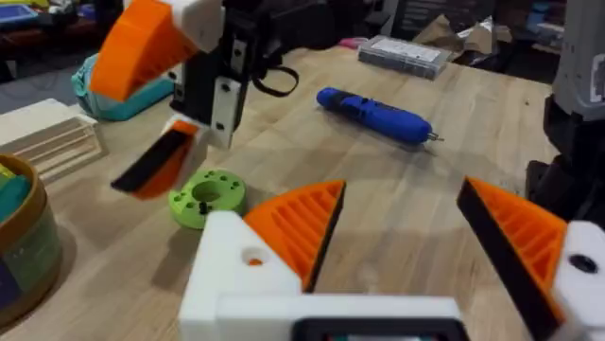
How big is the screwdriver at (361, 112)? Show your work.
Real span ≈ 22.3 cm
Edges: (317, 97), (442, 139)
Span in pixels = √((442 − 317)² + (139 − 97)²) = 132 px
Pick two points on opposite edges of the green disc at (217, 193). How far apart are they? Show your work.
Real span ≈ 8.7 cm
Edges: (171, 210), (244, 184)
Span in pixels = √((244 − 171)² + (210 − 184)²) = 77 px
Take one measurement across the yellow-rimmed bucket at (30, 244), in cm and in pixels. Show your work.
Real span ≈ 12.1 cm
Edges: (30, 165), (30, 309)
Span in pixels = 309 − 165 = 144 px
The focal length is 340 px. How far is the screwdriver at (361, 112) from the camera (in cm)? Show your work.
Distance from the camera = focal length × real span / span in pixels = 340 × 22.3 / 132 = 57.4 cm
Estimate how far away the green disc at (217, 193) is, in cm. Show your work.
Distance from the camera = focal length × real span / span in pixels = 340 × 8.7 / 77 = 38.4 cm
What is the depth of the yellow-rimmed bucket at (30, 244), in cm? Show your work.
Distance from the camera = focal length × real span / span in pixels = 340 × 12.1 / 144 = 28.6 cm
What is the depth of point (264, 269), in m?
0.10
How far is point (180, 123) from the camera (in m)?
0.29
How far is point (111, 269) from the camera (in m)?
0.33
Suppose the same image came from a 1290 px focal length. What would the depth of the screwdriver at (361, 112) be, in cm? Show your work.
Distance from the camera = focal length × real span / span in pixels = 1290 × 22.3 / 132 = 217.9 cm
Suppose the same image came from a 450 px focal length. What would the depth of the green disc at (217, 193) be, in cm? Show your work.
Distance from the camera = focal length × real span / span in pixels = 450 × 8.7 / 77 = 50.8 cm
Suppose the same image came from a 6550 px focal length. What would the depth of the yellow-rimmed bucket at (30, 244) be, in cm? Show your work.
Distance from the camera = focal length × real span / span in pixels = 6550 × 12.1 / 144 = 550.4 cm
